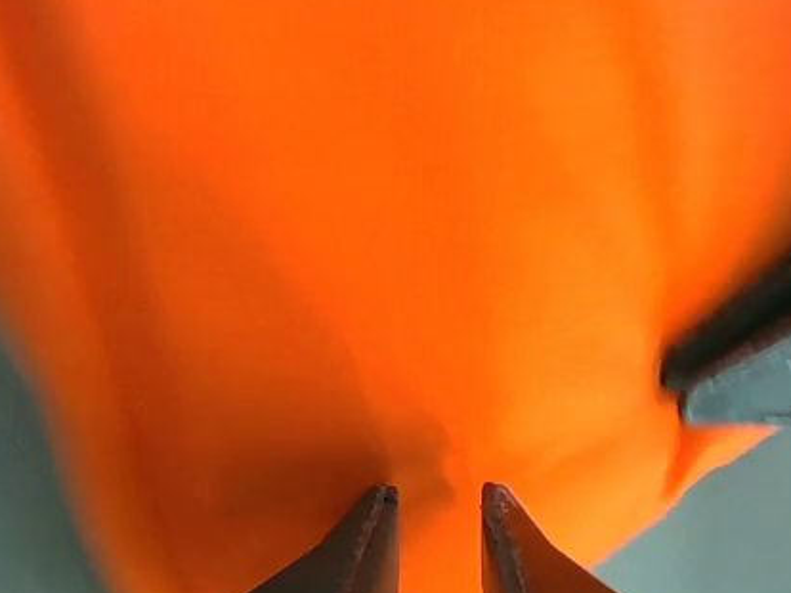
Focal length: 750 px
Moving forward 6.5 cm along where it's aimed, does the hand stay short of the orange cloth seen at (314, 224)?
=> No.
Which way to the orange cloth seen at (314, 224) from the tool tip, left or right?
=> Left.
